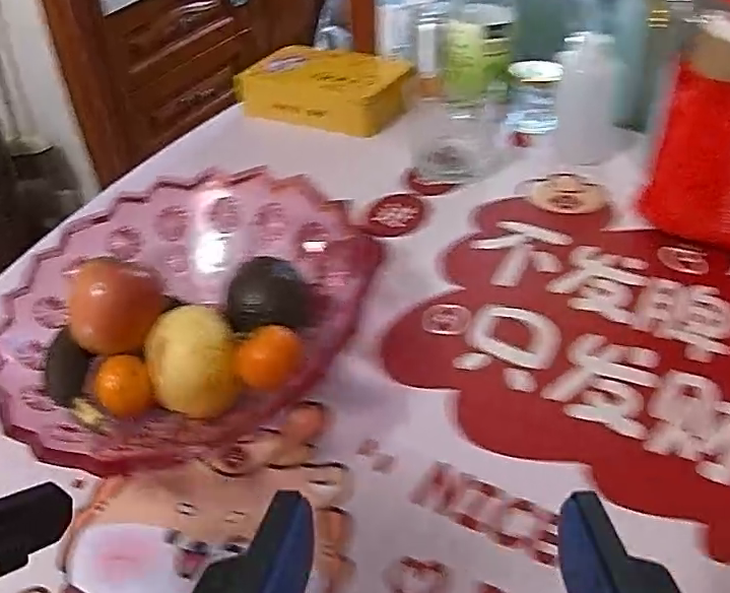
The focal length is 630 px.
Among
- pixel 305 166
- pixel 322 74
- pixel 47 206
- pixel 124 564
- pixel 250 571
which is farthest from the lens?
pixel 47 206

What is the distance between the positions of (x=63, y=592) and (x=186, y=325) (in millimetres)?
182

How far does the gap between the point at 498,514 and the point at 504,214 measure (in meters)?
0.279

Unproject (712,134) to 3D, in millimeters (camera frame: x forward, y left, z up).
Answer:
(412, -261, 130)

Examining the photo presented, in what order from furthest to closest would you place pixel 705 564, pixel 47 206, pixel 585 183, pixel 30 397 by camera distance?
1. pixel 47 206
2. pixel 585 183
3. pixel 30 397
4. pixel 705 564

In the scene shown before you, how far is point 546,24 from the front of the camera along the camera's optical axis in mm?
620

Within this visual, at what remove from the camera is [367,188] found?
57.0 centimetres

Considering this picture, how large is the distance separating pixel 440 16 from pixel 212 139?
28.1cm

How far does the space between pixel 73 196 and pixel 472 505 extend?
4.845 ft

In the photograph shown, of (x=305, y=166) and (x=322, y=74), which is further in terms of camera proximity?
(x=322, y=74)

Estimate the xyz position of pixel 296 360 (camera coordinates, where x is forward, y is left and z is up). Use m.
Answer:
(0.357, 0.040, -0.037)

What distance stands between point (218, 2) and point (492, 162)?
48.53 inches

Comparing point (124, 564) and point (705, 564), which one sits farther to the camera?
point (124, 564)

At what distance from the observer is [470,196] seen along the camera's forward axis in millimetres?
547

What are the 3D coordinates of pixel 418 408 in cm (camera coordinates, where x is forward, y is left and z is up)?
(38.9, -3.4, -7.1)

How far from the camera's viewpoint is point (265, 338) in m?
0.355

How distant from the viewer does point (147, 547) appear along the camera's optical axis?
0.333 m

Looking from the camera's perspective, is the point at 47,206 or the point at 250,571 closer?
the point at 250,571

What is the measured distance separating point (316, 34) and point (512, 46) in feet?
4.558

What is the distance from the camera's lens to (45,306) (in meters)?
0.423

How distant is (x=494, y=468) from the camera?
35.2 cm

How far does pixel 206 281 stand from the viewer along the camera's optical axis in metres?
0.479

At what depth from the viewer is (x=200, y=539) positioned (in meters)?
0.335
